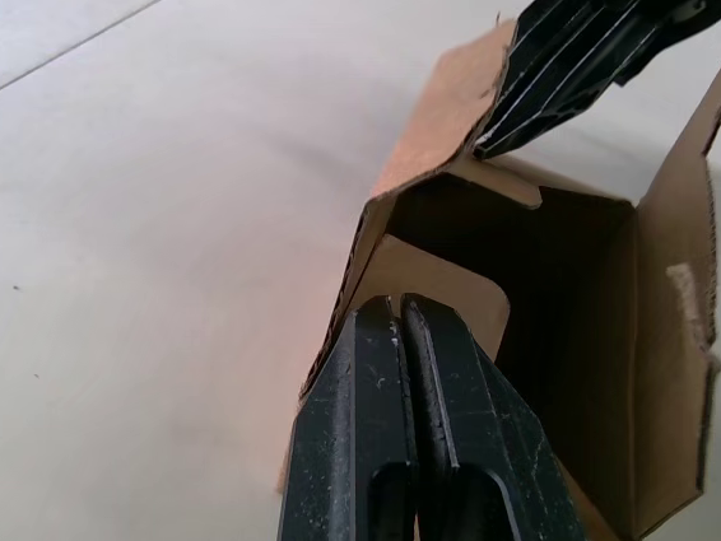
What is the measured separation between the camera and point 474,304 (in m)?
0.115

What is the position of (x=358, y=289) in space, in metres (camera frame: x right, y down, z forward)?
(0.000, 0.004, 0.104)

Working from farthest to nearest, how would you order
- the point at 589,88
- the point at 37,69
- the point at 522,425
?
the point at 37,69 > the point at 589,88 > the point at 522,425

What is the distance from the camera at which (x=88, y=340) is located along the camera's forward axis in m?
0.150

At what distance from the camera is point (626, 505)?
0.290 ft

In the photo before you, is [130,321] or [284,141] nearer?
[130,321]

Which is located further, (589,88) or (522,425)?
(589,88)

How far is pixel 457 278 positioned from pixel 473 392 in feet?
0.184

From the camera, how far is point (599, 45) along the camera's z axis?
0.446 ft

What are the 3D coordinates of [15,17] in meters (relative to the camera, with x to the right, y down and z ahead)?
(-0.167, -0.123, 0.237)

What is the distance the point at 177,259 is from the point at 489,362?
13.9 centimetres

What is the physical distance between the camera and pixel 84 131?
8.11 inches

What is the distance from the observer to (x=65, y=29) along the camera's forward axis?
0.241 meters

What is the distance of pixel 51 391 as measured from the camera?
0.138 meters

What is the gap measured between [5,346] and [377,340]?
0.126 meters

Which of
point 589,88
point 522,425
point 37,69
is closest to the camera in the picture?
point 522,425

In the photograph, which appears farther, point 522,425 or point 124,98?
point 124,98

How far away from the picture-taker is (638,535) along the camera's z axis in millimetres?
84

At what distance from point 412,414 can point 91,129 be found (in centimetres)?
20.4

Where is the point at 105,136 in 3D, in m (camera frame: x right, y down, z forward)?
(-0.108, -0.056, 0.208)

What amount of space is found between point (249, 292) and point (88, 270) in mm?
54

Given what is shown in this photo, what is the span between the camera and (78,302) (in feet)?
0.517

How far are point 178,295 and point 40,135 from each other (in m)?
0.098
